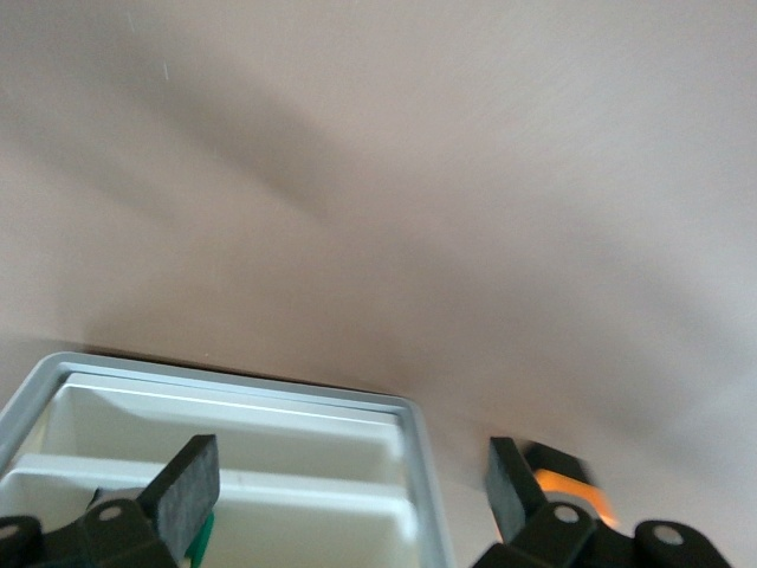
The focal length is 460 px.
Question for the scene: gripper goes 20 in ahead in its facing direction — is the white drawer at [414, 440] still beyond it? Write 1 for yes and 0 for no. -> 0
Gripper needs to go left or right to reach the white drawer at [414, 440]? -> From what I can see, right.
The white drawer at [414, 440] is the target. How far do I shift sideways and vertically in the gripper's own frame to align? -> Move 1.4 in to the right and 2.8 in down.
